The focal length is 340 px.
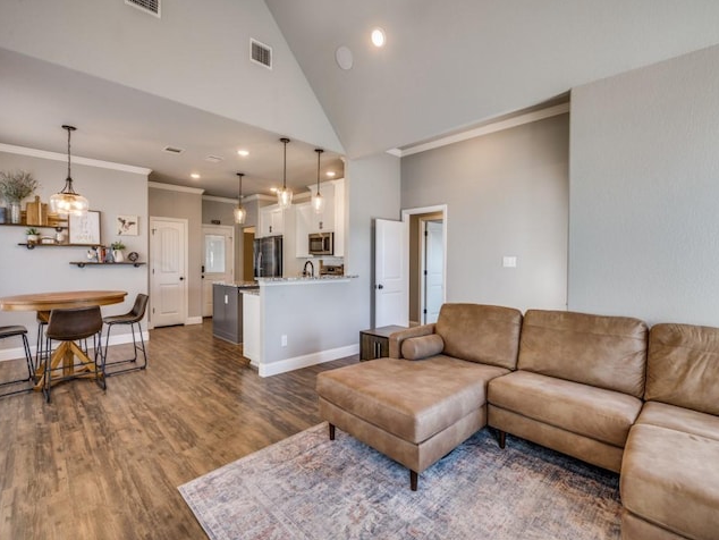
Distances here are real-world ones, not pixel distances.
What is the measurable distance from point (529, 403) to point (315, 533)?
57.8 inches

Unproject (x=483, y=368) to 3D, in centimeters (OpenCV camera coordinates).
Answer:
(98, 77, 270)

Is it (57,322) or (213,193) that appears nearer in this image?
(57,322)

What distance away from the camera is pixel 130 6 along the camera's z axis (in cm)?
285

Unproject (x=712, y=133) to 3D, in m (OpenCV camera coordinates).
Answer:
(2.30, -0.89, 2.24)

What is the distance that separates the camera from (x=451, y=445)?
213 cm

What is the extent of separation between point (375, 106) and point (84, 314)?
3.74m

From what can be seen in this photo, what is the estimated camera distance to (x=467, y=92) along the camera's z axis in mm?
3233

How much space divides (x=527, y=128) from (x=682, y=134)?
2009mm

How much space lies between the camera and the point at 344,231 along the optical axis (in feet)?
16.4

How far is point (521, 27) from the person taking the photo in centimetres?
265

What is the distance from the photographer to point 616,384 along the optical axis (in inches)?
89.7

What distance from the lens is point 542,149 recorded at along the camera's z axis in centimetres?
406

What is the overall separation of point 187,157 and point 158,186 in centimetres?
222

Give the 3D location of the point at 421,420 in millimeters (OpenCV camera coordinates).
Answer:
(338, 824, 1888)

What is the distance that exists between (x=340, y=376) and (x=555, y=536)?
1.42 meters

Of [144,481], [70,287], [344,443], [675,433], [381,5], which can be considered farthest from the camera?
[70,287]

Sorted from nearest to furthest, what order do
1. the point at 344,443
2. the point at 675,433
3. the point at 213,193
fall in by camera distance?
1. the point at 675,433
2. the point at 344,443
3. the point at 213,193

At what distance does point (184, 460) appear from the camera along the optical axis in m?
2.27

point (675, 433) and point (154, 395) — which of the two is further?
point (154, 395)

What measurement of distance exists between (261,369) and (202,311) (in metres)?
4.30

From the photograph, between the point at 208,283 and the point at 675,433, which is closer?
the point at 675,433

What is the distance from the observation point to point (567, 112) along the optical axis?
12.6 feet
